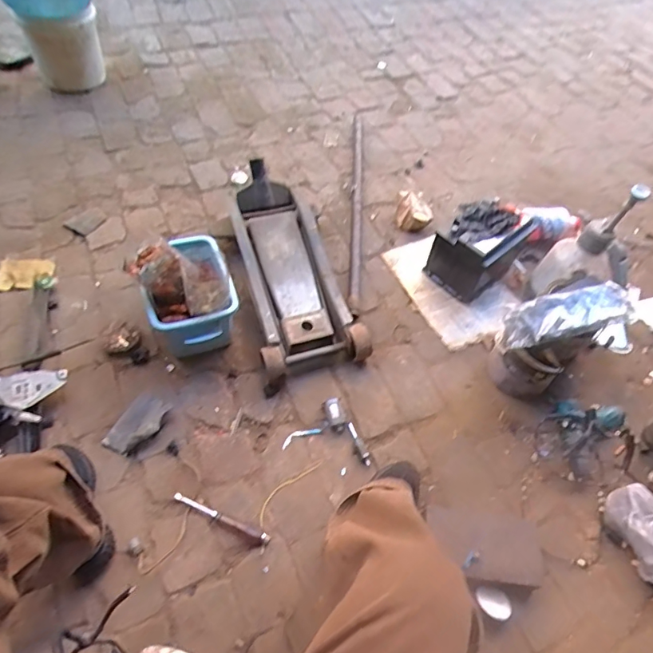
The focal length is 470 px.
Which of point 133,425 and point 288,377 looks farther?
point 288,377

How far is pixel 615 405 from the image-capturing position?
1.140 meters

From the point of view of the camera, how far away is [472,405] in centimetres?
111.6

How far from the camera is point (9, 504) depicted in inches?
23.21

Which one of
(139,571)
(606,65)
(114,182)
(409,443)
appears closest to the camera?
(139,571)

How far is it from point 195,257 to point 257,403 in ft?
1.181

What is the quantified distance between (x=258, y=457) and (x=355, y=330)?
0.371m

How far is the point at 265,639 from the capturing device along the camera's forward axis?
0.793 m

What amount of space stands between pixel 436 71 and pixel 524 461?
1.701 m

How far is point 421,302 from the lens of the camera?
4.266 feet

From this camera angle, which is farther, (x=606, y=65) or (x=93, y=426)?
(x=606, y=65)

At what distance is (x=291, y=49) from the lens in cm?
210.2

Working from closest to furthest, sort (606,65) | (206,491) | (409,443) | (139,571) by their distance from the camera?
(139,571), (206,491), (409,443), (606,65)

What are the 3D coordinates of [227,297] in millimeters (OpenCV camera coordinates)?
(-219, -65, 1040)

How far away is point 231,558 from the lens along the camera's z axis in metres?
0.901

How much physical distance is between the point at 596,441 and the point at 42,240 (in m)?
1.444

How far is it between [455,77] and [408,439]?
1.646 meters

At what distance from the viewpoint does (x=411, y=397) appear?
1128mm

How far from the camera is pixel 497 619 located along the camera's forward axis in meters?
0.849

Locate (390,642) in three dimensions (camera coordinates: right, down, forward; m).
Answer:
(0.061, 0.300, 0.444)

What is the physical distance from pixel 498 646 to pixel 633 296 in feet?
3.253

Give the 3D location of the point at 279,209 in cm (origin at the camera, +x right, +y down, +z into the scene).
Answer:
(-12.8, -31.5, 126.0)

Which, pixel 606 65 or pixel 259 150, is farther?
pixel 606 65
